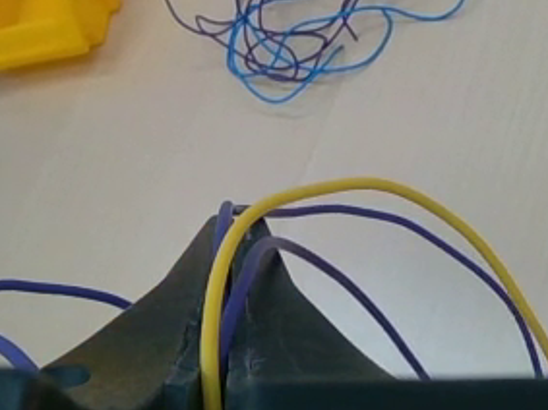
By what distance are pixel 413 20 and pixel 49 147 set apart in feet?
0.855

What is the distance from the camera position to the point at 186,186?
0.456 meters

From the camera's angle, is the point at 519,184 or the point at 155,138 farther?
the point at 155,138

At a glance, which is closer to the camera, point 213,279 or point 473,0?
point 213,279

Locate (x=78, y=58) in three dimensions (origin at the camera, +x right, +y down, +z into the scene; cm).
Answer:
(-14.3, -10.7, 55.2)

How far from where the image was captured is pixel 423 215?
0.382 metres

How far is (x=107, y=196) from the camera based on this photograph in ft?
1.580

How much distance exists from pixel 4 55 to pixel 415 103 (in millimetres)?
302

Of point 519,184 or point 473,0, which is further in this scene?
point 473,0

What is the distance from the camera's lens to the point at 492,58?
400mm

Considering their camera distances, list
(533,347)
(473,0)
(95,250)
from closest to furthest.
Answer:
(533,347)
(473,0)
(95,250)

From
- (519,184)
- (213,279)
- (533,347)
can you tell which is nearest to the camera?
(213,279)

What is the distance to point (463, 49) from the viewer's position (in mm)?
410

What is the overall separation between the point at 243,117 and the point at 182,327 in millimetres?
374

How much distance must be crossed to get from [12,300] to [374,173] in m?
0.240

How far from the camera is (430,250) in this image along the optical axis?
0.373 m

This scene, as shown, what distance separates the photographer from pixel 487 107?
0.390m

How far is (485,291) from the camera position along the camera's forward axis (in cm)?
35.4

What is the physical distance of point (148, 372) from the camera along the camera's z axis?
77mm

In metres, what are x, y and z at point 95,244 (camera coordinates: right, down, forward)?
(-0.109, 0.024, 0.468)

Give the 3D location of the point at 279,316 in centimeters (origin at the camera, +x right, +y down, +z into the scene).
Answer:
(0.1, 1.3, 9.5)

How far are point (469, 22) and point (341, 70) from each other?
77 millimetres
